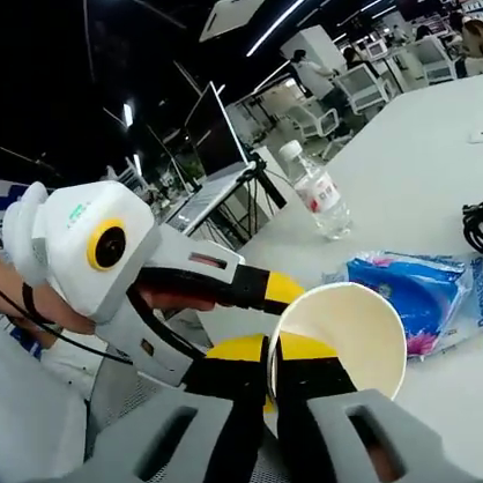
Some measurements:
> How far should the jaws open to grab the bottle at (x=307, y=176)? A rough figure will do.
Around 5 cm, I'd say.
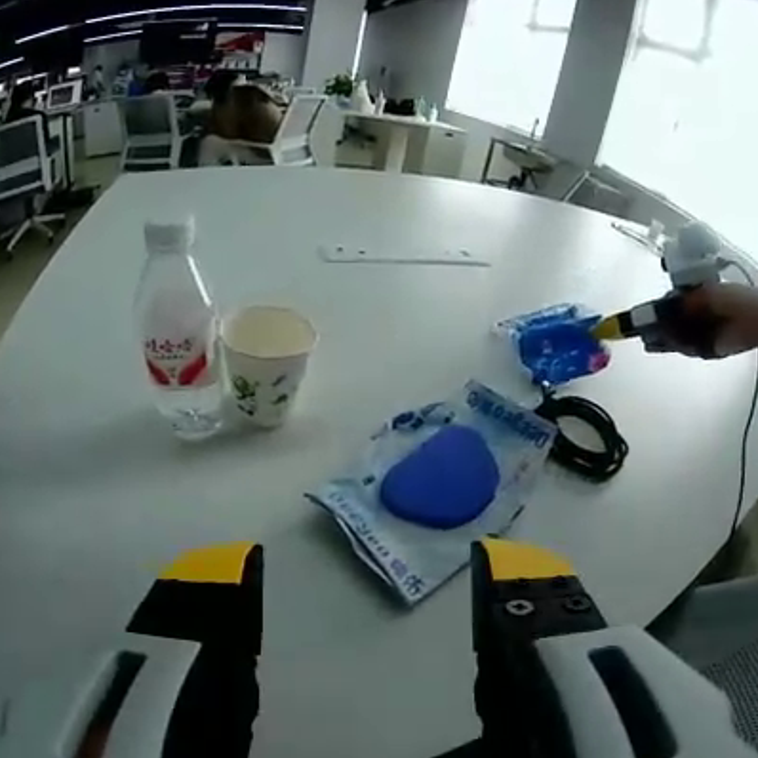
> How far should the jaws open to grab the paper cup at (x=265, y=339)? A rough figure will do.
Around 6 cm, I'd say.
